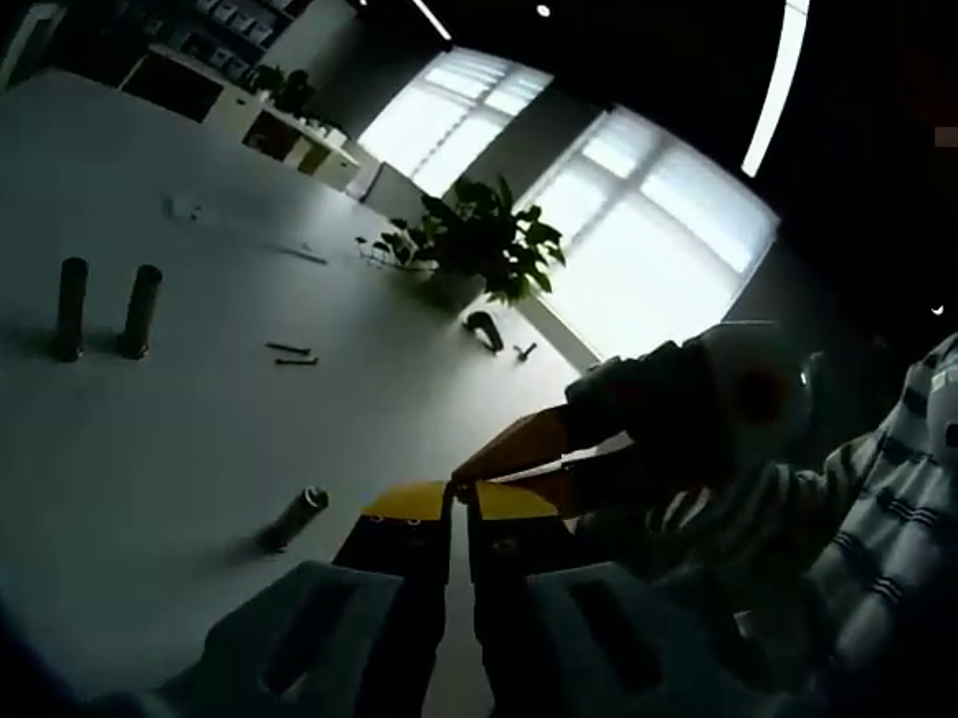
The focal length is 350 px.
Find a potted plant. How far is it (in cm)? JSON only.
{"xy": [479, 246], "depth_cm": 84.3}
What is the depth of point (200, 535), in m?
0.128
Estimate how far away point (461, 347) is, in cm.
73.7
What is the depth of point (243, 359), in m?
0.262
